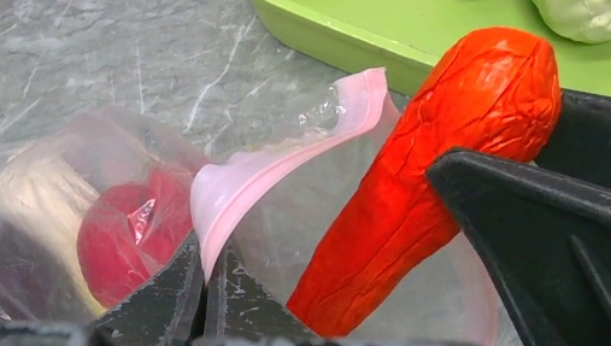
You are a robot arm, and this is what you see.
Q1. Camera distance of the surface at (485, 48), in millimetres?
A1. 142 millimetres

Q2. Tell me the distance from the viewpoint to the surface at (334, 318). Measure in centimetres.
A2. 18.2 centimetres

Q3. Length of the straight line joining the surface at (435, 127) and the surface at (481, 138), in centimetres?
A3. 1.2 centimetres

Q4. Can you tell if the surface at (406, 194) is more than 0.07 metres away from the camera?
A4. Yes

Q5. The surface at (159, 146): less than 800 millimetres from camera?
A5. Yes

